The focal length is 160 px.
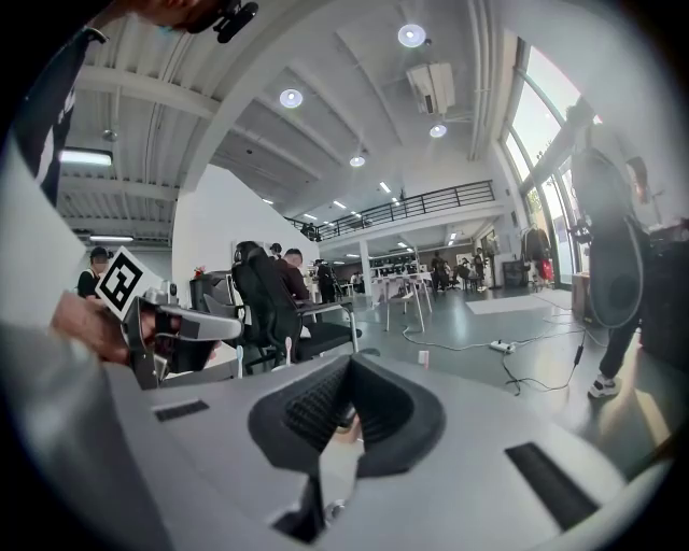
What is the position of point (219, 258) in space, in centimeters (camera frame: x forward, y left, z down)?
(254.7, 249.6, -28.3)

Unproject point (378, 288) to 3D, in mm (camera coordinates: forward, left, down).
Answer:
(2138, -354, 202)

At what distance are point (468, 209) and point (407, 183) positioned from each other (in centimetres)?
241.1

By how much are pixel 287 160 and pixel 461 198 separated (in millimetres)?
6567

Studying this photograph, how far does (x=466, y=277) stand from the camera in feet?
13.030

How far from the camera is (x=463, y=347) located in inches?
51.55

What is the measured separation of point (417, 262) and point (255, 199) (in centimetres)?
532.1

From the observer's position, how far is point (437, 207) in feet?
16.787

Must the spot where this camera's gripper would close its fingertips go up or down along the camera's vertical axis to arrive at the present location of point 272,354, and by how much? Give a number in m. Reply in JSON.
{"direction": "down", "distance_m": 0.715}

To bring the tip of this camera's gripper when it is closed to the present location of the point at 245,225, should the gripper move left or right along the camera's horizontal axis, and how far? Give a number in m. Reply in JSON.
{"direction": "left", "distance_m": 2.357}

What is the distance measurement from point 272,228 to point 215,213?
1.467 metres

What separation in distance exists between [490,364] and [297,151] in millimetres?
7480

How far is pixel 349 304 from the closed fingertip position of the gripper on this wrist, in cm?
85.2

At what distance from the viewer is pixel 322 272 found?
4.635m

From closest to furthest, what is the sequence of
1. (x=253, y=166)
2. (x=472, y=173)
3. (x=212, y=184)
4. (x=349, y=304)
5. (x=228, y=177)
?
(x=349, y=304), (x=212, y=184), (x=228, y=177), (x=472, y=173), (x=253, y=166)

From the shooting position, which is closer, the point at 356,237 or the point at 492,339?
the point at 492,339

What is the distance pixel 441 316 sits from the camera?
2.415m

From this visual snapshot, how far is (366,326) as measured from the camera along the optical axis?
8.354ft

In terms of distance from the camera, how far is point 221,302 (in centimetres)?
169.9

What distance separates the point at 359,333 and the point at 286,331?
44.4 cm

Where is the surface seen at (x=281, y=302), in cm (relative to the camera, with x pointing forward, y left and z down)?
(84.9, 38.9, 16.2)

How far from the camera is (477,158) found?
4077 millimetres

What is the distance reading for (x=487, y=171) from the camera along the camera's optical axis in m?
4.001

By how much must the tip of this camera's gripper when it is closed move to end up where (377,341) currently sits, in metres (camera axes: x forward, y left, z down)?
(1.748, -0.313, 0.764)

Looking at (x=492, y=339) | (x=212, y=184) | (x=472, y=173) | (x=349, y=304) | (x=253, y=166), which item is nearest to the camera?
(x=349, y=304)

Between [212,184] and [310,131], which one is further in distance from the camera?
[310,131]

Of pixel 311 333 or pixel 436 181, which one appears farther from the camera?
pixel 436 181
